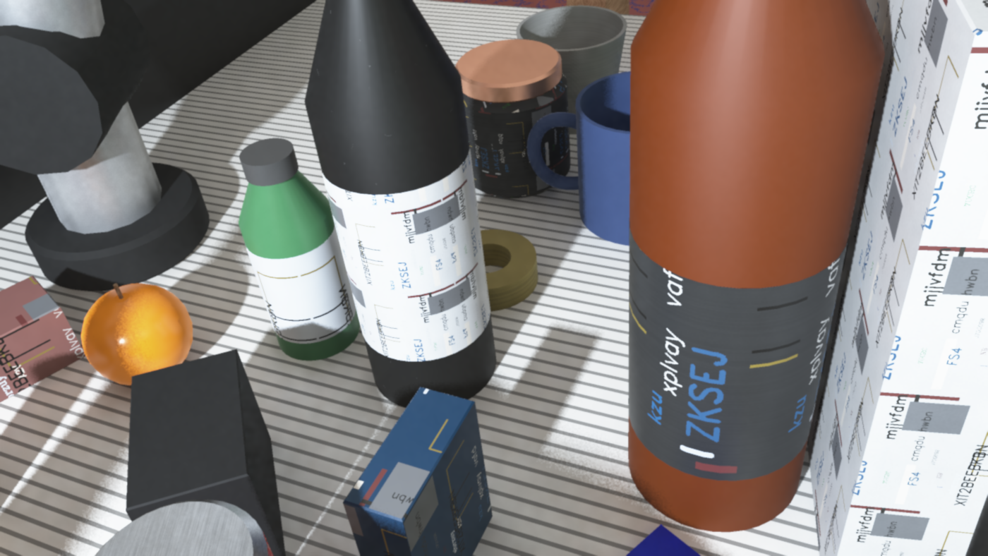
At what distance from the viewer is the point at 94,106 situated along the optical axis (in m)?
0.545

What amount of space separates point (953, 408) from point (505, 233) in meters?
0.344

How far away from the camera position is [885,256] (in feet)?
1.017

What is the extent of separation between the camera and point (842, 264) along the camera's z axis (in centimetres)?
35.0

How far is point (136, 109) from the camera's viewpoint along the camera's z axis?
0.814 metres

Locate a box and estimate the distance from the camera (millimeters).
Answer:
[424,483], 359 millimeters

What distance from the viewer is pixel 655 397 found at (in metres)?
0.393

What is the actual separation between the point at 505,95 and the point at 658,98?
1.055ft

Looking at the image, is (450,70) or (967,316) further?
(450,70)

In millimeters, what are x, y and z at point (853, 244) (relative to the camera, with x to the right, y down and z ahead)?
(151, -14, 367)

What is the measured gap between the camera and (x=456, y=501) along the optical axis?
395 mm

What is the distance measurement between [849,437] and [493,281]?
26.1 cm

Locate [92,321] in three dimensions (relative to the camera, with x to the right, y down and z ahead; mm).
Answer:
(-237, 26, 516)

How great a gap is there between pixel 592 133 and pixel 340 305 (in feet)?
0.649

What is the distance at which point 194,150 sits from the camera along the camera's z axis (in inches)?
30.65

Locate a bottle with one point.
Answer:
[296, 254]

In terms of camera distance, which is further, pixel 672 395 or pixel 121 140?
pixel 121 140

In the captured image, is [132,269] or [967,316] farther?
[132,269]

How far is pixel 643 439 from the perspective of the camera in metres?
0.420
